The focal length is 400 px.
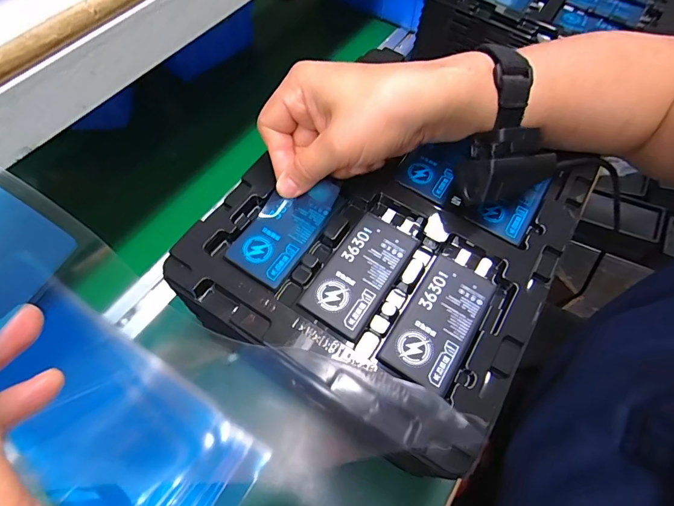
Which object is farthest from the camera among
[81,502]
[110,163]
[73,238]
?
[110,163]

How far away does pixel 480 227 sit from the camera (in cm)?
27.9

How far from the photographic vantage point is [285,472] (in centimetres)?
32.5

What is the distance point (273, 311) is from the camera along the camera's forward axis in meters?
0.24

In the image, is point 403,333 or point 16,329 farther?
point 403,333

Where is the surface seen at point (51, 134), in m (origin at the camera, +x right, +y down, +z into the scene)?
(-0.175, -0.073, 0.244)

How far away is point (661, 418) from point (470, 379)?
4.04 inches

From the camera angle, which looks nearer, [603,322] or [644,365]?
[644,365]

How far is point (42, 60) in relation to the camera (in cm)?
21.9

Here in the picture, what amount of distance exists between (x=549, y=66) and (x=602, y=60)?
0.138 ft

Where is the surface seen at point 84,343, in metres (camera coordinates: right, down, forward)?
(-0.209, 0.075, 0.329)

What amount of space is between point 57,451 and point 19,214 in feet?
0.82

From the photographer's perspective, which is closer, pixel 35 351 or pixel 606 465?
pixel 606 465

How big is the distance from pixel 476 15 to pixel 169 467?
0.56 metres

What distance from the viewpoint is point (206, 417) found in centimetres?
33.3

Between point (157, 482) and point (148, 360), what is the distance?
0.313 ft

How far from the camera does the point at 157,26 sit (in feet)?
0.89

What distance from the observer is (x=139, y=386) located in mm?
335

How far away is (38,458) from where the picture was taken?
302 millimetres

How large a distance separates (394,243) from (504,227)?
0.08m

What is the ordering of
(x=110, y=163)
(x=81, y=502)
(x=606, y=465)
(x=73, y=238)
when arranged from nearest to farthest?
(x=73, y=238) → (x=606, y=465) → (x=81, y=502) → (x=110, y=163)

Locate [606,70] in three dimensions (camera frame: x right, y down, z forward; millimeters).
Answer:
(181, -122, 266)

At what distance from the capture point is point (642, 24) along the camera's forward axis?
47.3 centimetres
